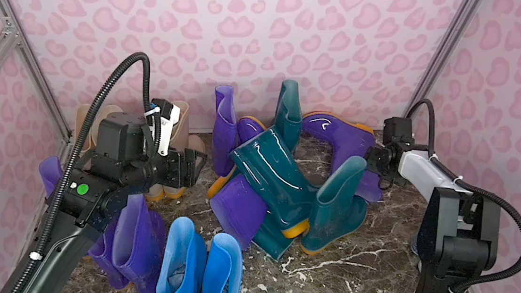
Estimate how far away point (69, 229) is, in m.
0.437
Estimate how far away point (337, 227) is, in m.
0.932
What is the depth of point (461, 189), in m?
0.573
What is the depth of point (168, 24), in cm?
98.1
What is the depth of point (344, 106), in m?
1.200
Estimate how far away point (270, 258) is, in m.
0.933
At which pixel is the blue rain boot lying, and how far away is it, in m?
(224, 263), 0.666 m
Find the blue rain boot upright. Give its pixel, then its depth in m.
(178, 286), 0.616 m
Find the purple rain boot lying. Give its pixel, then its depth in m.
(229, 133), 0.907 m
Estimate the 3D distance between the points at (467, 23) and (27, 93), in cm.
124.3
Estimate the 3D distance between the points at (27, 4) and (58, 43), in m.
0.125
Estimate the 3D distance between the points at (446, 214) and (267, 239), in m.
0.474
